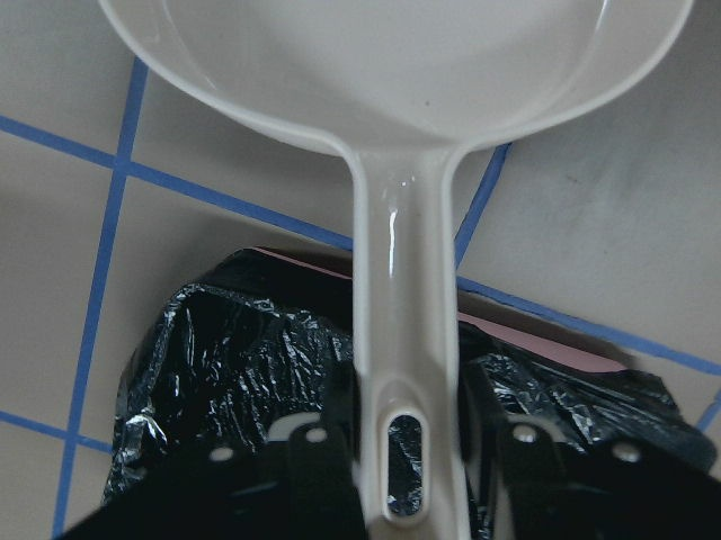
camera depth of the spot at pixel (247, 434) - 12.7 in
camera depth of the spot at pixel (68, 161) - 13.7 in
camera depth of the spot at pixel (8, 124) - 13.5 in
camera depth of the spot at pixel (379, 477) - 5.7 in
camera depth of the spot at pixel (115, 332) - 15.0 in
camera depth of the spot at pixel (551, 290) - 14.4 in
